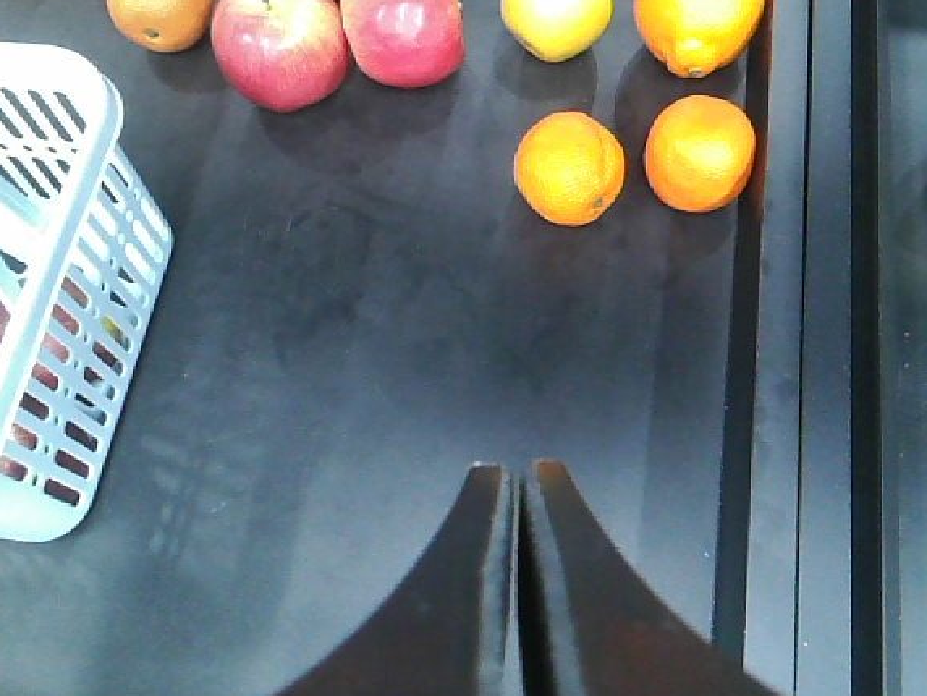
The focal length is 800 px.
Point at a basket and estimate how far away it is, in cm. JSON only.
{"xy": [84, 238], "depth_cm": 45.3}
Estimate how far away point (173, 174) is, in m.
0.596
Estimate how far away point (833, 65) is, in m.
0.536
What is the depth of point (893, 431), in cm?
49.5
